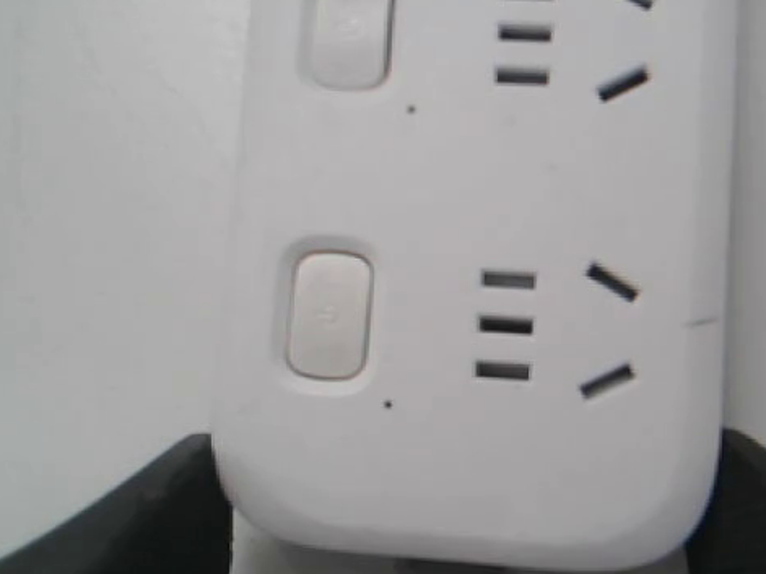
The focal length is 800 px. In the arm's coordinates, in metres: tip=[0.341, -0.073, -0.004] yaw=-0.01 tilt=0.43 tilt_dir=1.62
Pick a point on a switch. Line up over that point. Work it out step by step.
Switch: pixel (355, 2)
Where the gripper would land: (466, 521)
Error right in the picture ≈ -0.017 m
Error up in the picture ≈ 0.076 m
Picture right, in the arm's axes = (cos(yaw), sin(yaw)) = (cos(-0.01), sin(-0.01)) = (1.000, -0.010)
Picture up, in the arm's axes = (-sin(yaw), cos(yaw)) = (0.010, 1.000)
Move = error right × picture right + error up × picture up = -0.017 × (1.000, -0.010) + 0.076 × (0.010, 1.000) = (-0.016, 0.076) m
Goal = tip + move = (0.341, -0.073) + (-0.016, 0.076) = (0.325, 0.003) m
Length of the move = √((-0.016)² + 0.076²) = 0.078 m
Lined up already (within 0.02 m)? 0.078 ≥ 0.02, so no
